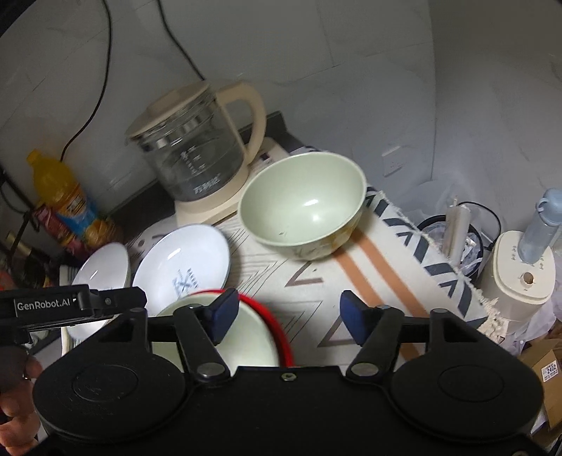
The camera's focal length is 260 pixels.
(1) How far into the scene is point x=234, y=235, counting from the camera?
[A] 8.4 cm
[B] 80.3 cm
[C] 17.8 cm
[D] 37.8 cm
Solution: D
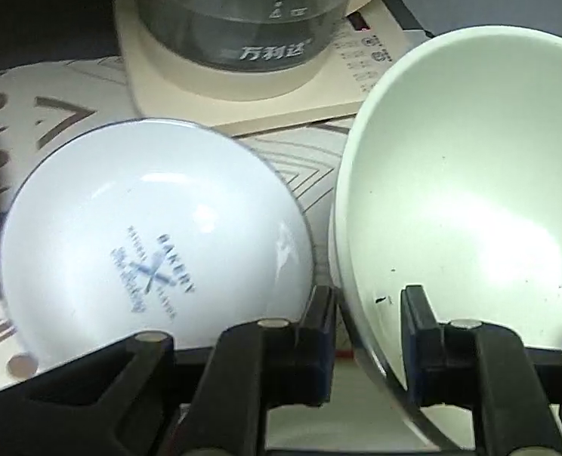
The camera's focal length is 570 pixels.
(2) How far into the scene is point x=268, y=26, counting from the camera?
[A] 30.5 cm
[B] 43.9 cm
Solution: A
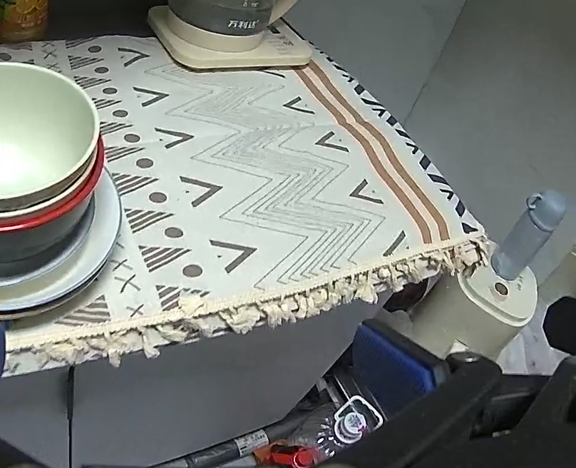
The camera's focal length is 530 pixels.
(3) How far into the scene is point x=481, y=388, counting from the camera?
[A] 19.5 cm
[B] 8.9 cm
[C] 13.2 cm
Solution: B
